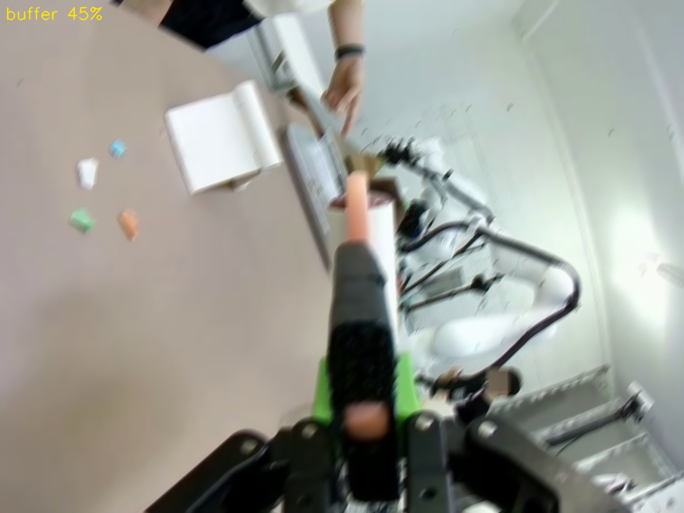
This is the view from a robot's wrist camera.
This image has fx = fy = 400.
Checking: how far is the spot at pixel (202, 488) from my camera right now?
7.8 cm
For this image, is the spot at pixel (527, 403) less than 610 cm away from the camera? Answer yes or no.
yes
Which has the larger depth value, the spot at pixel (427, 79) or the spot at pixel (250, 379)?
the spot at pixel (427, 79)
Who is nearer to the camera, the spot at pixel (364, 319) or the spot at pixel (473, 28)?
the spot at pixel (364, 319)
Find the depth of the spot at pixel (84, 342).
23.4 cm
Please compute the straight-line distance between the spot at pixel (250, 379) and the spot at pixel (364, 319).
36.1 cm
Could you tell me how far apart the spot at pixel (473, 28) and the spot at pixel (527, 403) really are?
394.8 cm
